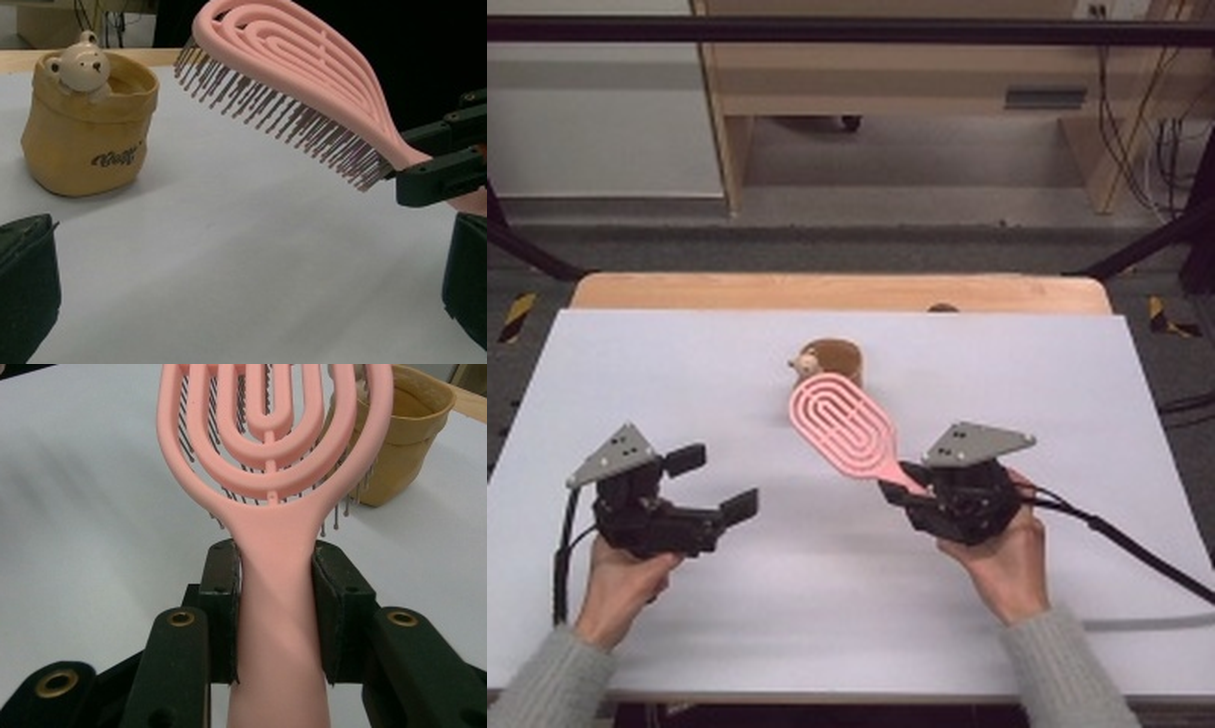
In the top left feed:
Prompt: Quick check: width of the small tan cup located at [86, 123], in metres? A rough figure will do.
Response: 0.07

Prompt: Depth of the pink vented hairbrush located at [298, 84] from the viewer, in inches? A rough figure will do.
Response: 6

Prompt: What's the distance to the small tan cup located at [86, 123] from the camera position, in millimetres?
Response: 240

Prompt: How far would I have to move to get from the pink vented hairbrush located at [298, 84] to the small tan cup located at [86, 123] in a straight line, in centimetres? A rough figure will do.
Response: 14

